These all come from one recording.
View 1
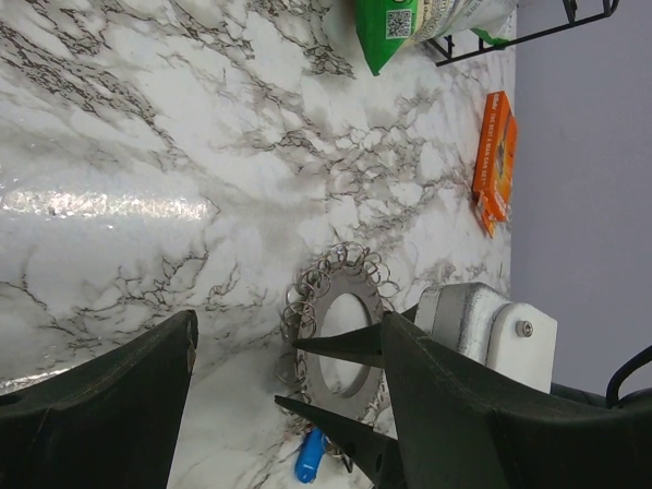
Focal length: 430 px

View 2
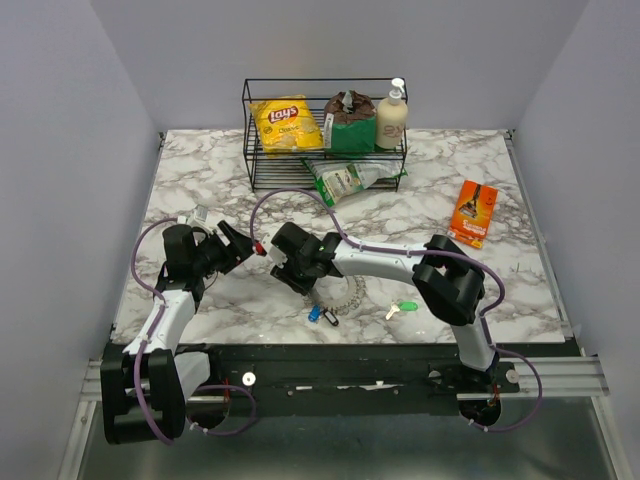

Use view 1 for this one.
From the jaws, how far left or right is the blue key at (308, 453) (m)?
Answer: Right by 0.009 m.
